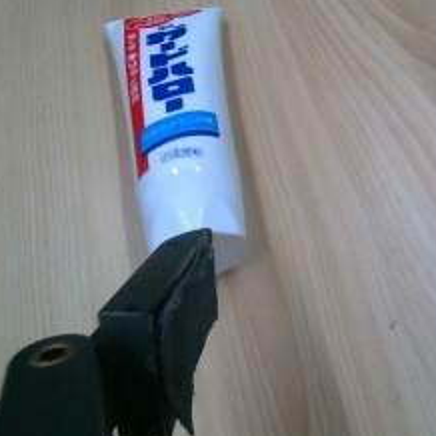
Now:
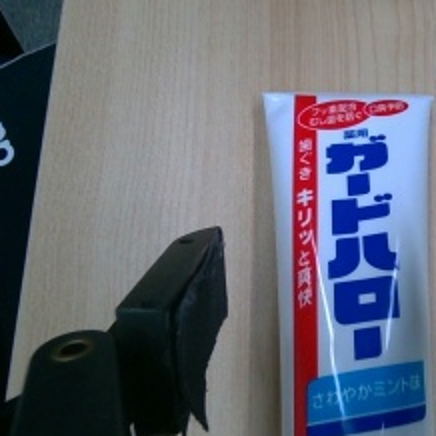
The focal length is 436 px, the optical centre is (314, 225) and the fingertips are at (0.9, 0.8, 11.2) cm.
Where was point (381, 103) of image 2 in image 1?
[182, 12]
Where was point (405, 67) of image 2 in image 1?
[206, 2]
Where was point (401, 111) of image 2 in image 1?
[196, 13]
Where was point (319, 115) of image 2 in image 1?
[140, 22]
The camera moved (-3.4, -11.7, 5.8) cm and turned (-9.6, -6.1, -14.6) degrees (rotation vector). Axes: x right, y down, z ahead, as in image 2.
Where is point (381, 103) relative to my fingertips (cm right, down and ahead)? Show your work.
Same point in image 1: (182, 12)
Lens distortion: small
Corrected for the turn = (182, 12) rotated by (9.6, 6.1, 14.6) degrees = (291, -105)
Parallax in y = -105 − 103 = -208 px
Pixels from centre = -105 − 225 = -330 px
Depth = (focal length × move down − pixels from centre × move ahead) / parallax = (436 × (-11.7) − (-330) × 5.8) / (-208) = (-5101.2 − (-1914)) / (-208) = -3187.2 / (-208) = 15.3 cm
Right of the camera = (x − centre x) × depth / focal length = (381 − 314) × 15.3 / 436 = 2.4 cm
Down from the camera = (y − centre y) × depth / focal length = (103 − 225) × 15.3 / 436 = -4.3 cm
Offset = (right, down, depth) − fingertips = (2.4, -4.3, 15.3) − (0.9, 0.8, 11.2) = (1.5, -5.1, 4.1) cm
Would closing now pinch that exact spot? no
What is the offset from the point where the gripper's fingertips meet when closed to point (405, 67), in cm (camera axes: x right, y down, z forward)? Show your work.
Same point in image 1: (206, 2)
Lens distortion: small
Corrected for the turn = (206, 2) rotated by (9.6, 6.1, 14.6) degrees = (319, -112)
Parallax in y = -112 − 67 = -179 px
Pixels from centre = -112 − 225 = -337 px
Depth = (focal length × move down − pixels from centre × move ahead) / parallax = (436 × (-11.7) − (-337) × 5.8) / (-179) = (-5101.2 − (-1954.6)) / (-179) = -3146.6 / (-179) = 17.6 cm
Right of the camera = (x − centre x) × depth / focal length = (405 − 314) × 17.6 / 436 = 3.7 cm
Down from the camera = (y − centre y) × depth / focal length = (67 − 225) × 17.6 / 436 = -6.4 cm
Offset = (right, down, depth) − fingertips = (3.7, -6.4, 17.6) − (0.9, 0.8, 11.2) = (2.8, -7.2, 6.4) cm
Would closing now pinch that exact spot? no
